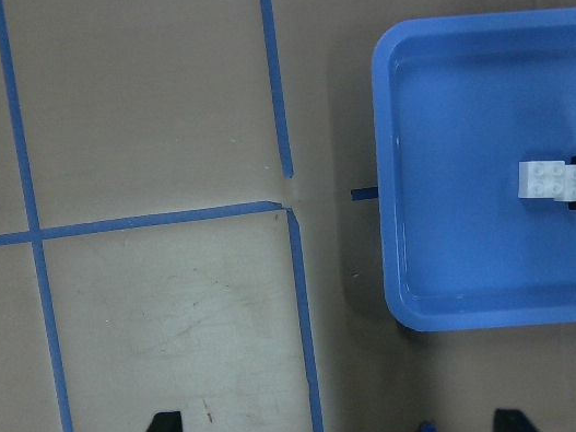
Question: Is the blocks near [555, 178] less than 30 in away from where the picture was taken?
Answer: yes

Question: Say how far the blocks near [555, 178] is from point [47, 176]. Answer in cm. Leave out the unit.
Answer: 45.9

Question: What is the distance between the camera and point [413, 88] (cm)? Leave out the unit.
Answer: 45.5

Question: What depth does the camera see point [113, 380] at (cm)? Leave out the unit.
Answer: 48.7

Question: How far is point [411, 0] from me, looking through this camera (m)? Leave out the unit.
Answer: 0.453

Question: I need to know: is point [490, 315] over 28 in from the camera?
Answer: no

